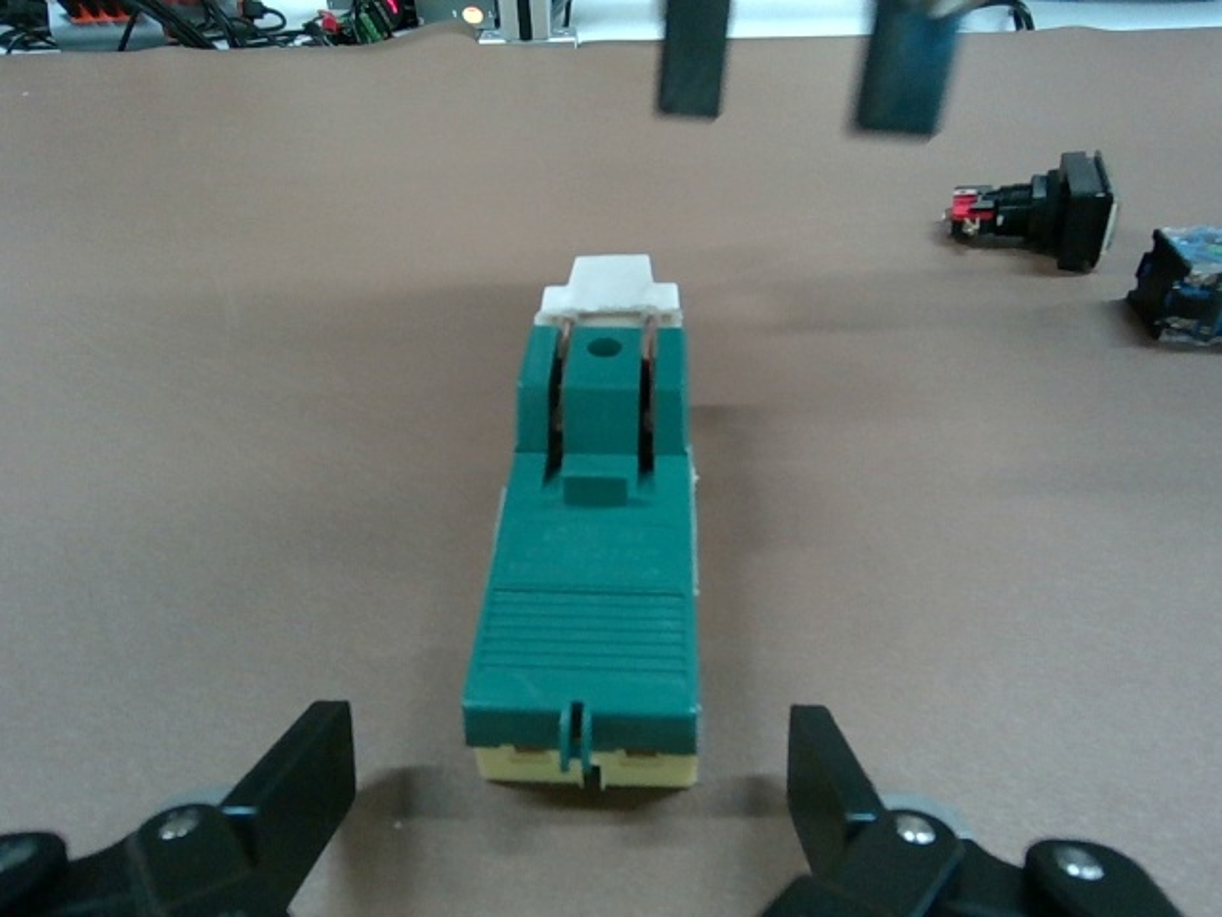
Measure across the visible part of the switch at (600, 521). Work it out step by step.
Real size: about 4.3 cm
Endpoints: (499, 521), (695, 521)
Apparent size = 695 - 499 = 196 px
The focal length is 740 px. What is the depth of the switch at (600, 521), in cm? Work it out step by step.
Depth = focal length * real size / apparent size = 740 * 4.3 / 196 = 16.2 cm
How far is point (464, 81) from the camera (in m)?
0.530
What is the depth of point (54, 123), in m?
0.474
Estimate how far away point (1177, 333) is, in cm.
26.7
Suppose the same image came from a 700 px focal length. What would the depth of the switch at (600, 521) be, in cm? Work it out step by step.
Depth = focal length * real size / apparent size = 700 * 4.3 / 196 = 15.4 cm
